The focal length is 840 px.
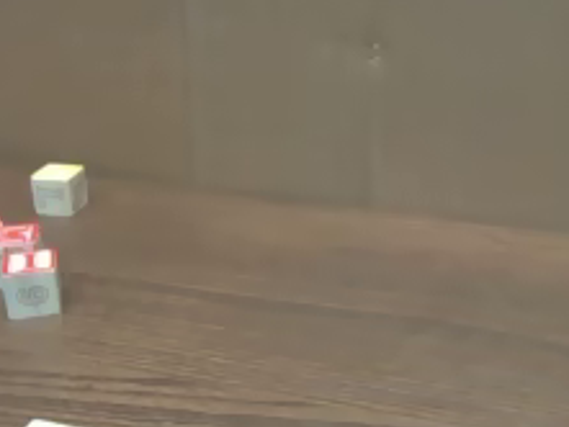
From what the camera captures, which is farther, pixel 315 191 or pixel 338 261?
pixel 315 191

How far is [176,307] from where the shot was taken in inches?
20.32

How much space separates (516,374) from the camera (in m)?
0.44

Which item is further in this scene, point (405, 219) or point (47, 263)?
point (405, 219)

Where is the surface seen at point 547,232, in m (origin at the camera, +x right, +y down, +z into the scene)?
(0.195, 0.014, 0.601)

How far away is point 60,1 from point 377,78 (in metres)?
0.26

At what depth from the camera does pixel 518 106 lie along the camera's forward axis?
577 mm

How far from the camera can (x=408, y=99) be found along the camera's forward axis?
0.61m

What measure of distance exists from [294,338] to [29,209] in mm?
279

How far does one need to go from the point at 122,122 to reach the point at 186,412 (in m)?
0.35

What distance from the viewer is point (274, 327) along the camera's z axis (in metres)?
0.49

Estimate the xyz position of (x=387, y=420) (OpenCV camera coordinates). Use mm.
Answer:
(52, 103, 408)

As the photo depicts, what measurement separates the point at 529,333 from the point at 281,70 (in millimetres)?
278

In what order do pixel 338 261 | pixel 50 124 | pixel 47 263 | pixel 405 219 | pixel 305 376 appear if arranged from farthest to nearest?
pixel 50 124 > pixel 405 219 > pixel 338 261 > pixel 47 263 > pixel 305 376

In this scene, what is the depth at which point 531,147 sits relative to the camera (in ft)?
1.92

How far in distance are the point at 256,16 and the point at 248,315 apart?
23.8cm

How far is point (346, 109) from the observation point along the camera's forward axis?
62.7cm

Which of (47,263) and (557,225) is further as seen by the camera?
(557,225)

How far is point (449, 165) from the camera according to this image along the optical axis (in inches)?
24.15

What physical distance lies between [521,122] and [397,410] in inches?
10.21

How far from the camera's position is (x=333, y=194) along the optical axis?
0.66 metres

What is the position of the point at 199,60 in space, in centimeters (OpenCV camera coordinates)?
(-6.3, -11.7, 65.8)

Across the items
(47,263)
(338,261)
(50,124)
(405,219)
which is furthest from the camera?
(50,124)
